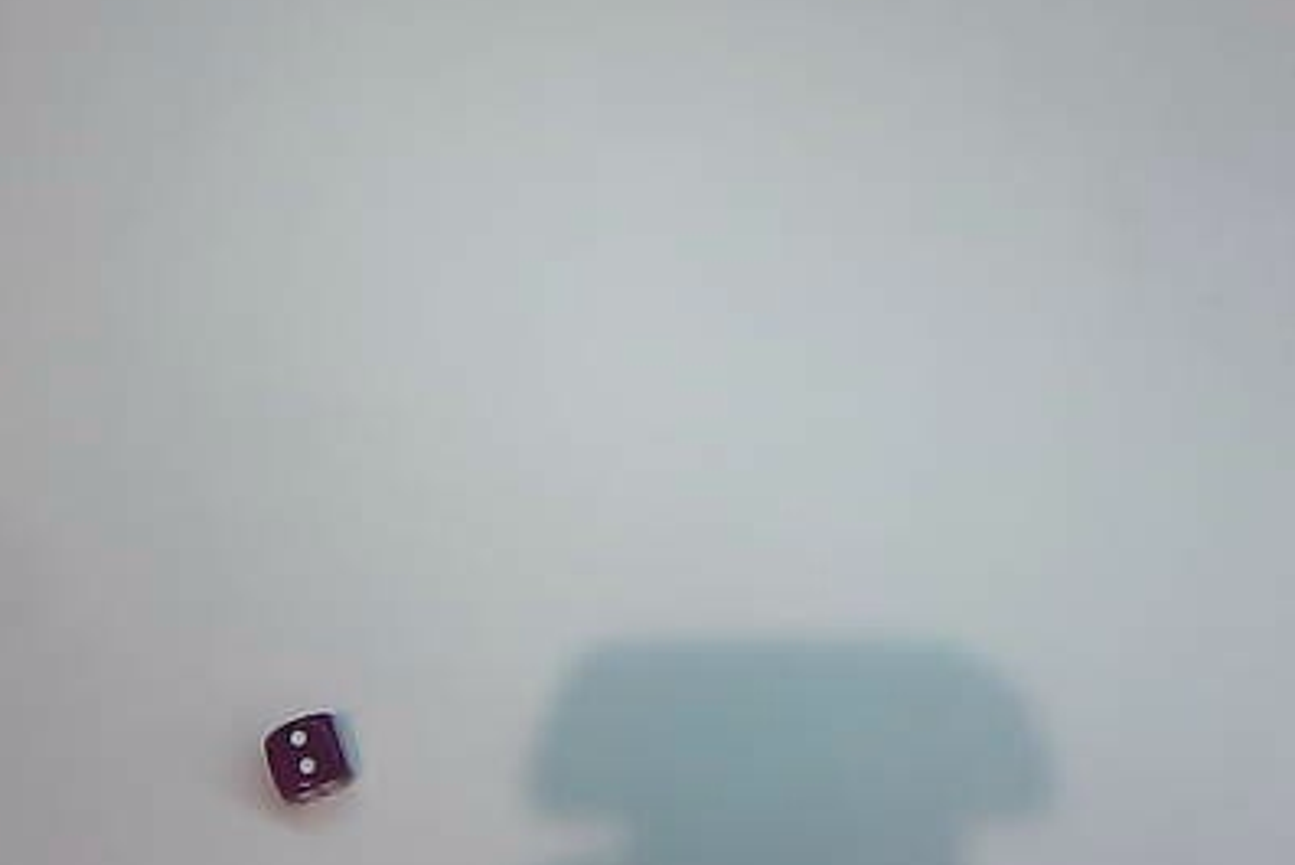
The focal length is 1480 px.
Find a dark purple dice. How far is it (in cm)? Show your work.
Position in the image: (308, 755)
Opposite edges: (295, 718), (322, 799)
Size in pixels = √((322 - 295)² + (799 - 718)²) = 85 px
Actual size ≈ 1.4 cm
Depth = focal length × actual size / size in pixels = 1480 × 1.4 / 85 = 24.4 cm
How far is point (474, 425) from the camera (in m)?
0.291
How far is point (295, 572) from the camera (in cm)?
27.8
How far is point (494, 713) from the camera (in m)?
0.268
